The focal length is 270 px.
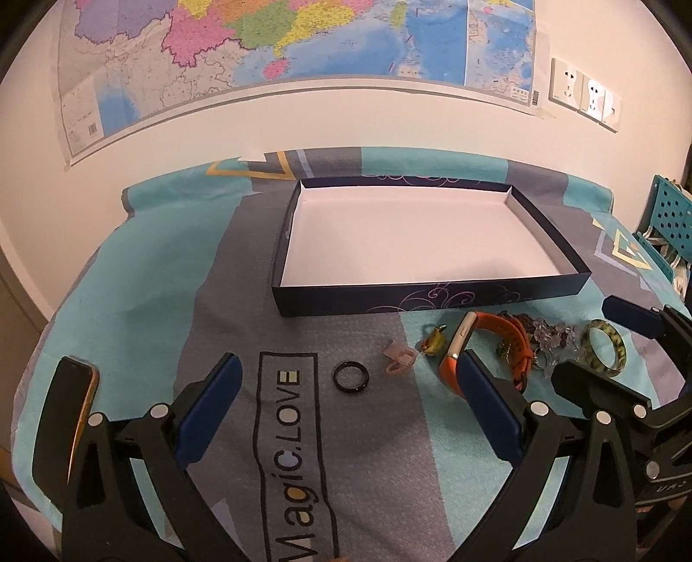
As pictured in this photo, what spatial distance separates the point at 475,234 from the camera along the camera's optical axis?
26.9 cm

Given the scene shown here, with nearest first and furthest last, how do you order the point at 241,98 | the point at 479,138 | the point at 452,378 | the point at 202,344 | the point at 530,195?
the point at 452,378 < the point at 202,344 < the point at 241,98 < the point at 479,138 < the point at 530,195

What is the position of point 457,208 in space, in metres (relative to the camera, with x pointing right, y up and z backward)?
(0.140, 0.090, -0.310)

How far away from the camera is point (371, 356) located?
0.172 meters

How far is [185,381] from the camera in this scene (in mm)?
151

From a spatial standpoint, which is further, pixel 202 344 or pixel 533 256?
pixel 533 256

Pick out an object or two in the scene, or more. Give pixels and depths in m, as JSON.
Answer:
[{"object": "cloth", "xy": [152, 303], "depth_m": 0.200}]

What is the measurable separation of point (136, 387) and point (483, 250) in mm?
341

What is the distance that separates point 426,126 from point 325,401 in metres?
0.386

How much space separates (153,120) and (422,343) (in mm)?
496

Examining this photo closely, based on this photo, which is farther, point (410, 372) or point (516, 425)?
point (410, 372)

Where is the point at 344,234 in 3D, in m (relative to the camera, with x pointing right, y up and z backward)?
(-0.003, 0.046, -0.268)

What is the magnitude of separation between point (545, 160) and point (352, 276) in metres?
0.455

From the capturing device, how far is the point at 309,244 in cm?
25.7

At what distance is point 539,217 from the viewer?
0.834 ft

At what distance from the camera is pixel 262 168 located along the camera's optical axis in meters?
0.360

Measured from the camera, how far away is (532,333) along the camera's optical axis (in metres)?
0.162

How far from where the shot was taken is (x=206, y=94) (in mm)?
284
